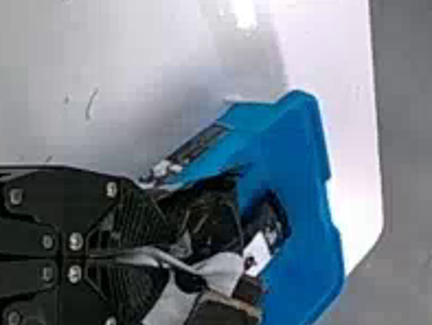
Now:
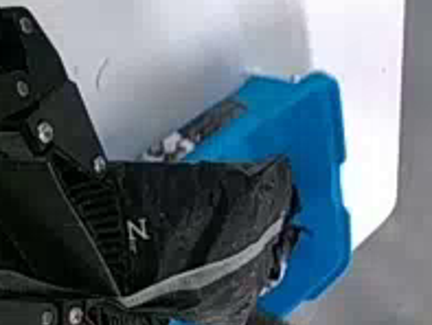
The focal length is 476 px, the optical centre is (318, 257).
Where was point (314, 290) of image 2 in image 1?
[312, 314]
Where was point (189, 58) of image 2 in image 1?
[173, 86]
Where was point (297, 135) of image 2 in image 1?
[281, 155]
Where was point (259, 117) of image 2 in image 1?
[244, 134]
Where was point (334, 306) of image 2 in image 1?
out of view
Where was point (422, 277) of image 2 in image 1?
[417, 313]
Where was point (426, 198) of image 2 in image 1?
[412, 233]
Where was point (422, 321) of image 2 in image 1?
out of view
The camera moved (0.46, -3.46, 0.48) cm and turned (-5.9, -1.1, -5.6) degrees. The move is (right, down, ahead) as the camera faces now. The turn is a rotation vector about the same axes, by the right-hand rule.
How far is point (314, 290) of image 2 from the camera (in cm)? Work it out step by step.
Match in image 1: (312, 314)
Lens distortion: small
Corrected for the turn = (312, 314) rotated by (5.9, 1.1, 5.6) degrees = (318, 264)
Parallax in y = 264 - 290 = -26 px
Pixels from centre = 264 - 257 = 7 px
Depth = (focal length * move down - pixels from centre * move ahead) / parallax = (476 * (-3.46) - 7 * 0.48) / (-26) = (-1646.96 - 3.36) / (-26) = -1650.32 / (-26) = 63.5 cm
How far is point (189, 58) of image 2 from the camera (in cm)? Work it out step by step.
Match in image 1: (173, 86)
Lens distortion: small
Corrected for the turn = (173, 86) rotated by (5.9, 1.1, 5.6) degrees = (197, 16)
Parallax in y = 16 - 58 = -42 px
Pixels from centre = 16 - 257 = -241 px
Depth = (focal length * move down - pixels from centre * move ahead) / parallax = (476 * (-3.46) - (-241) * 0.48) / (-42) = (-1646.96 - (-115.68)) / (-42) = -1531.28 / (-42) = 36.5 cm
